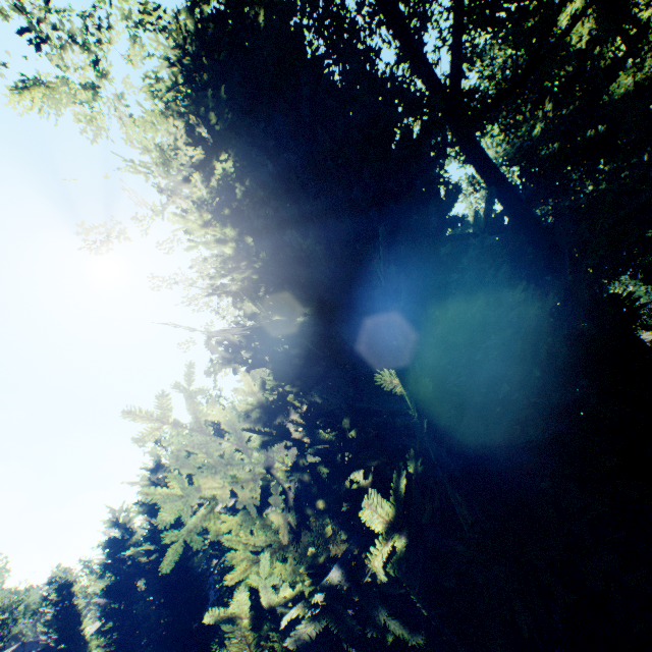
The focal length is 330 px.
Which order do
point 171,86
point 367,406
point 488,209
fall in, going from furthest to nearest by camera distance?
point 171,86 → point 488,209 → point 367,406

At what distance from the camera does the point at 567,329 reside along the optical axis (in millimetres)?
3146

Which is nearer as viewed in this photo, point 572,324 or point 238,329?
point 572,324

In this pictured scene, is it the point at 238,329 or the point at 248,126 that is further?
the point at 248,126

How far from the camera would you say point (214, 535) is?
5.71 meters

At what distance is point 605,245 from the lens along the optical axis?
2.69 metres

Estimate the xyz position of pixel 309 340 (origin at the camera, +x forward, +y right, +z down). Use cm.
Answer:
(717, -37, 32)

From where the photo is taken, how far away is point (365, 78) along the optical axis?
6.57 metres

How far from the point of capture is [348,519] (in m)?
5.48

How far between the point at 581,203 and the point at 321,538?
2748cm

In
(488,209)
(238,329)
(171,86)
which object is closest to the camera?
(488,209)

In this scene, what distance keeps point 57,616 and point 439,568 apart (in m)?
79.9

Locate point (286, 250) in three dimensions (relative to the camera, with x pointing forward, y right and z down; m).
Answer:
(6.12, -0.74, -1.43)

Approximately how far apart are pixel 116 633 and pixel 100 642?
3.78 ft

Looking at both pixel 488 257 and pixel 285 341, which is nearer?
pixel 488 257

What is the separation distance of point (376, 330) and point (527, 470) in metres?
2.85

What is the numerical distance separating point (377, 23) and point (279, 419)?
25.2ft

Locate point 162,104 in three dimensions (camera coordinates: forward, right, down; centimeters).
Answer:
(862, -433, -586)

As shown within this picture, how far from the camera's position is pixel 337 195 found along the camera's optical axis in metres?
5.72

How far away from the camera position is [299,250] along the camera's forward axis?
6.14m

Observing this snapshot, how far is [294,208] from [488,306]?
4392mm

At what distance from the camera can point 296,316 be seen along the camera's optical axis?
715 centimetres

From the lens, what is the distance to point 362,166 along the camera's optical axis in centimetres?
602
